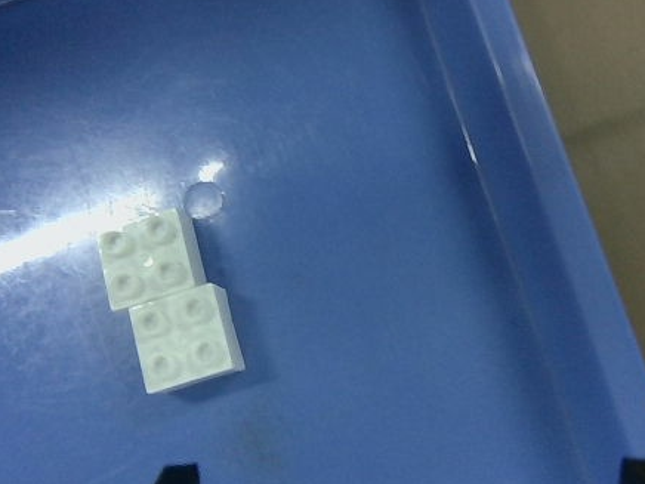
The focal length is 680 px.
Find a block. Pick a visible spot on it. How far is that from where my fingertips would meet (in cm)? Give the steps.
Where the fingertips would meet: at (407, 482), depth: about 16.0 cm
Block: at (185, 339), depth: about 24.2 cm
Forward = object depth - fingertip depth = 24.2 - 16.0 = 8.2 cm
Right of the fingertips: about -7.3 cm
Down from the fingertips: about -1.9 cm
Straight-line distance = sqrt(forward^2 + right^2 + down^2) = sqrt(8.2^2 + (-7.3)^2 + (-1.9)^2) = 11.1 cm
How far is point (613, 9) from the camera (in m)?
0.282
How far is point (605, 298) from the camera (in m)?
0.227
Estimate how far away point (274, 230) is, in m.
0.269
